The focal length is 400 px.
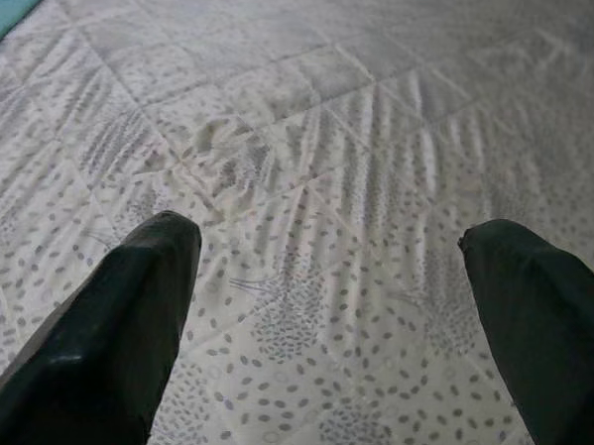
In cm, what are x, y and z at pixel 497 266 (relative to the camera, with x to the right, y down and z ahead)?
(4.3, 0.9, 8.5)

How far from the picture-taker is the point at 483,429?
34.1cm

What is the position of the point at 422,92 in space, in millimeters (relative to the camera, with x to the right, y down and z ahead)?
(182, -187, 574)

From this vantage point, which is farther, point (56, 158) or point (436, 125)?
point (436, 125)

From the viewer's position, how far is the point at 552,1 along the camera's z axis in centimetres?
78.5

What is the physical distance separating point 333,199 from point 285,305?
13.7cm

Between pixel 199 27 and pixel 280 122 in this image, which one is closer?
pixel 280 122

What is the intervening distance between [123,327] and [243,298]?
323mm

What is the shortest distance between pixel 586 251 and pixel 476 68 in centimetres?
32.7

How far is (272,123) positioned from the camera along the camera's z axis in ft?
1.655

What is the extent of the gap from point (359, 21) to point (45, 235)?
556 mm

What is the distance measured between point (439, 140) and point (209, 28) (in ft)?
1.228

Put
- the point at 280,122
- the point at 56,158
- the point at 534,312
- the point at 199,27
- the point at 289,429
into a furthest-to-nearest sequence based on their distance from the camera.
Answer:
the point at 199,27 > the point at 280,122 > the point at 56,158 > the point at 289,429 > the point at 534,312

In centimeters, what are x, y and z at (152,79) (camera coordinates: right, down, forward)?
(-18.9, -18.6, 52.4)

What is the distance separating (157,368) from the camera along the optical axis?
0.075 metres

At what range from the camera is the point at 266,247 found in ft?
1.344

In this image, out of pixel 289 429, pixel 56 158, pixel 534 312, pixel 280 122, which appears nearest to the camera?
pixel 534 312

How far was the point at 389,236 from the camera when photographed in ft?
1.422

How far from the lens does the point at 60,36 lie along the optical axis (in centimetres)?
55.1

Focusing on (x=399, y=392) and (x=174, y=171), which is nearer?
(x=399, y=392)

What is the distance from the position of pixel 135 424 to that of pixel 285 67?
559 millimetres

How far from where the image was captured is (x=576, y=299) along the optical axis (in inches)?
2.53

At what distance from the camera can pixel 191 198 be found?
0.432m
